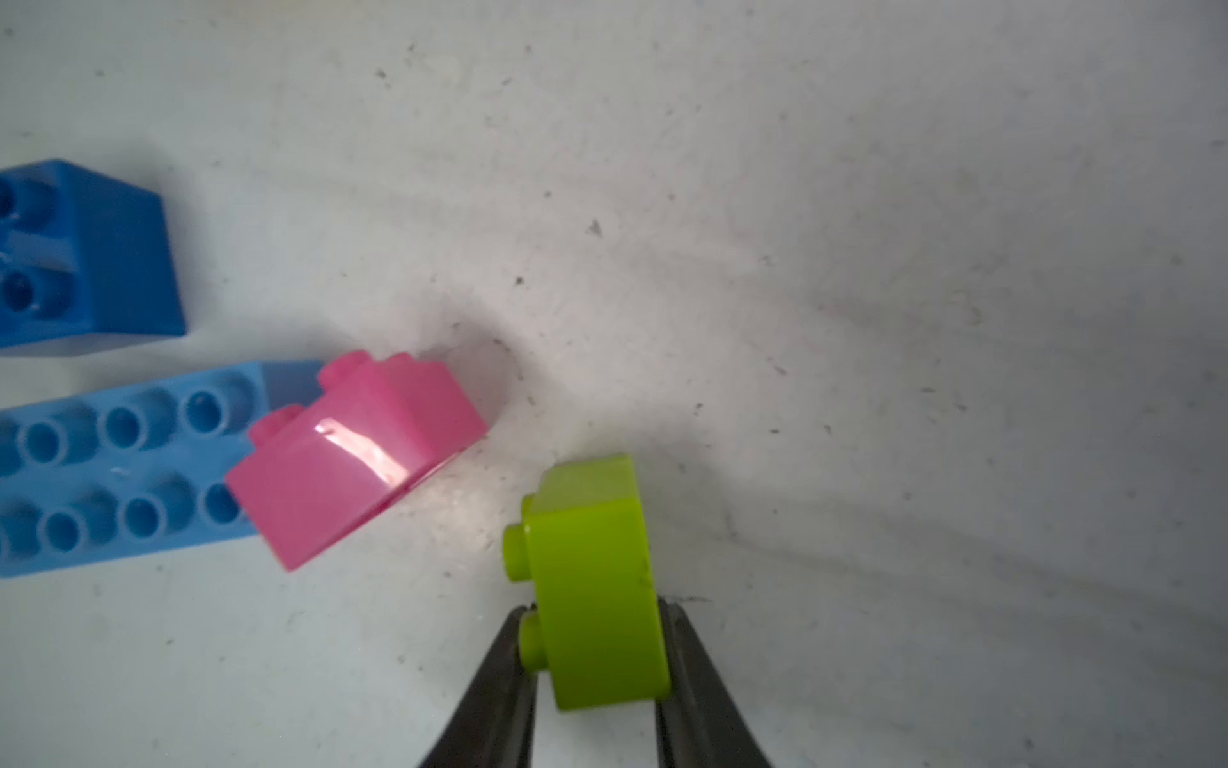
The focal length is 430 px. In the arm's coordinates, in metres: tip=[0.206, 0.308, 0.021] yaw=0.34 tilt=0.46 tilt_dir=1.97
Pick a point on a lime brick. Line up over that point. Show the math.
Lime brick: pixel (592, 571)
Spot straight below the gripper: (600, 629)
Offset right in the picture ≈ -0.001 m
Offset up in the picture ≈ 0.022 m
Picture right, in the arm's axes = (cos(yaw), sin(yaw)) = (cos(0.34), sin(0.34)) = (0.943, 0.333)
Picture up, in the arm's axes = (-sin(yaw), cos(yaw)) = (-0.333, 0.943)
Move = offset right × picture right + offset up × picture up = -0.001 × (0.943, 0.333) + 0.022 × (-0.333, 0.943) = (-0.008, 0.020) m
New position = tip + move = (0.206, 0.308) + (-0.008, 0.020) = (0.198, 0.328) m
Length of the move = √((-0.008)² + 0.020²) = 0.022 m
Lined up to begin with (within 0.02 m)? 0.022 ≥ 0.02, so no
